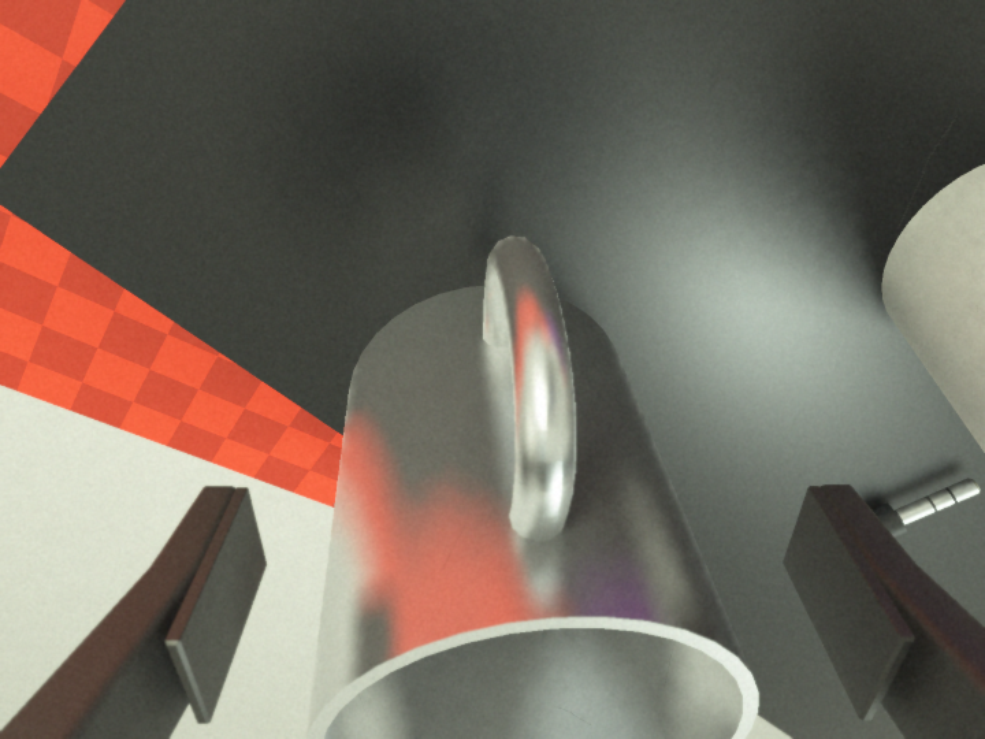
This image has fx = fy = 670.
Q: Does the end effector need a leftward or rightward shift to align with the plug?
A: right
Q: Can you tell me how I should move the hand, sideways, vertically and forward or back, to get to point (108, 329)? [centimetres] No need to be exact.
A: left: 11 centimeters; up: 1 centimeter; forward: 7 centimeters
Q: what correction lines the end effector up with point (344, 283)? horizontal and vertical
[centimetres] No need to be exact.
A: left: 5 centimeters; up: 2 centimeters
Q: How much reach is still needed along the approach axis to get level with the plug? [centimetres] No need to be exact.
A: 9 centimeters
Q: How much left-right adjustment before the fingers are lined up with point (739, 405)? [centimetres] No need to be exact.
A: right: 8 centimeters
